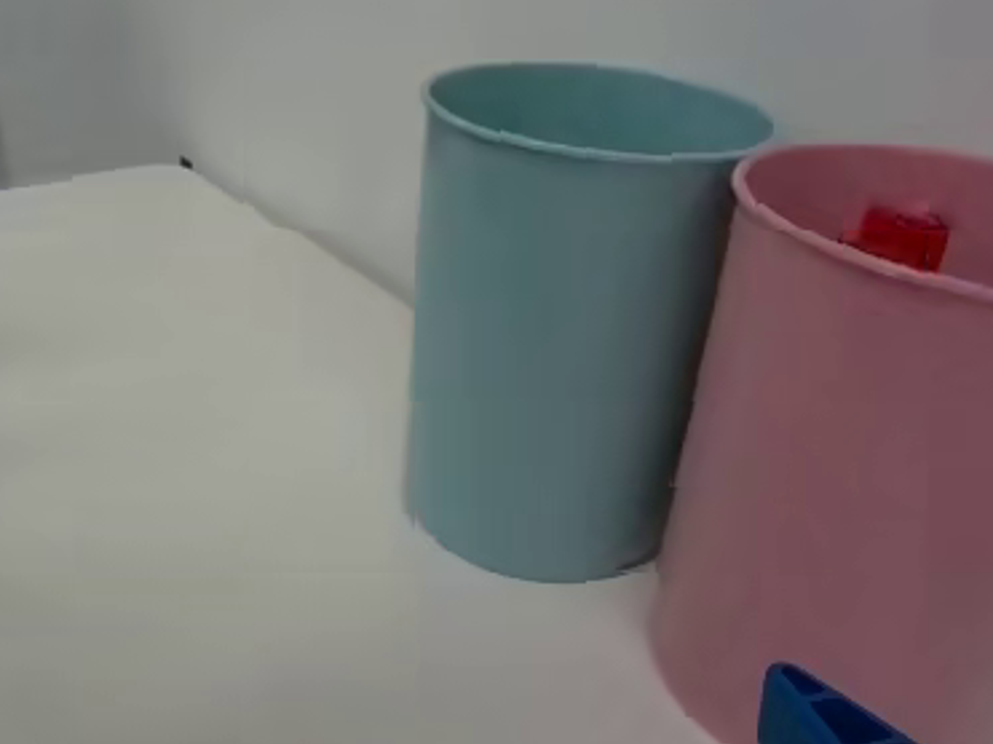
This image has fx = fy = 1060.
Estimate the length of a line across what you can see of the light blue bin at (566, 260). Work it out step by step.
Actual size ≈ 26.5 cm
Edge pixels: (475, 560), (610, 70)
Size in pixels = √((610 − 475)² + (560 − 70)²) = 508 px
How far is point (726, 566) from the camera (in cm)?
42.0
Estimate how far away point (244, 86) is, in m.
0.94
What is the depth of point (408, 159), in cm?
77.2
